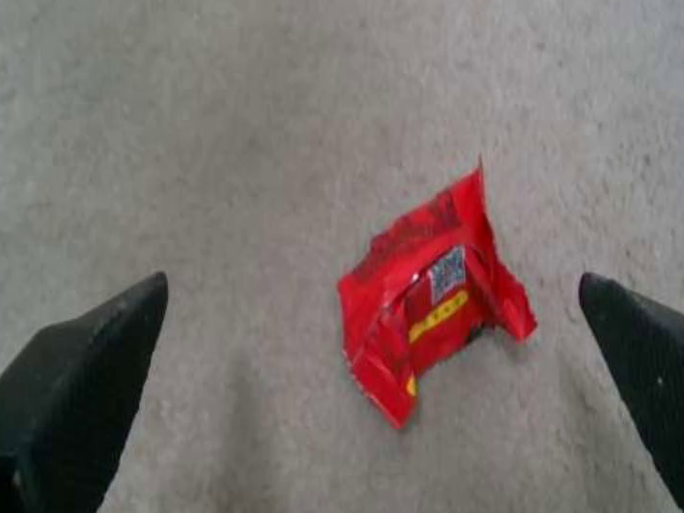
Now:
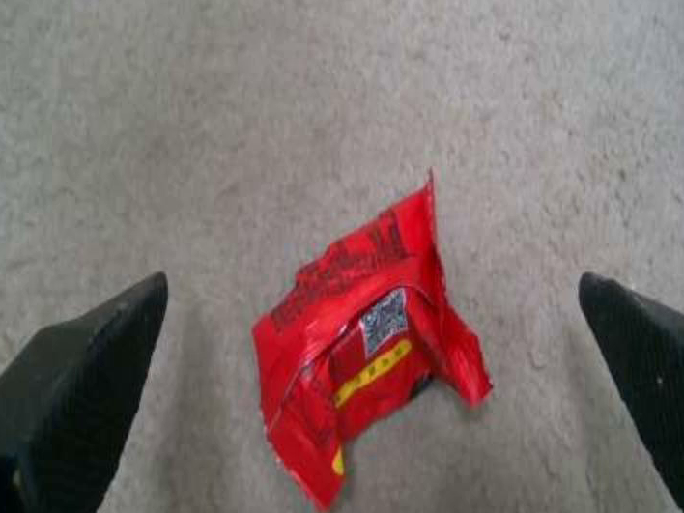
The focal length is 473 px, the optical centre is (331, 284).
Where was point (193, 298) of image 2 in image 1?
[285, 264]
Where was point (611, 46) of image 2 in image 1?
[635, 51]
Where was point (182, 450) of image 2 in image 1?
[280, 383]
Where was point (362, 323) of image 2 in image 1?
[430, 272]
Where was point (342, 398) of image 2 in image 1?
[413, 337]
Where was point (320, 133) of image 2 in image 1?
[384, 131]
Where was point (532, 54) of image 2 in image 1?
[565, 60]
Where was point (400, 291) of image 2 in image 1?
[460, 247]
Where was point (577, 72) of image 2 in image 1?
[604, 74]
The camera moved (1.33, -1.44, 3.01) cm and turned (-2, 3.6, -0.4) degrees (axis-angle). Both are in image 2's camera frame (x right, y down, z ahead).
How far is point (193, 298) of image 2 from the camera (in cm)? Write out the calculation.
Same point in image 1: (285, 264)
Lens distortion: small
With the camera's turn undone = (285, 264) rotated by (2, -3.6, 0.4) degrees = (255, 247)
Disparity in x = 255 - 193 = 62 px
Pixels from centre = 255 - 331 = -76 px
Depth = (focal length * move right - pixels from centre * move ahead) / disparity = (473 * 1.33 - (-76) * 3.01) / 62 = (629.09 - (-228.76)) / 62 = 857.85 / 62 = 13.8 cm
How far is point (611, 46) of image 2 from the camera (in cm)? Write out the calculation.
Same point in image 1: (635, 51)
Lens distortion: small, but non-square pixels can throw off triangulation
Depth: about 17.3 cm
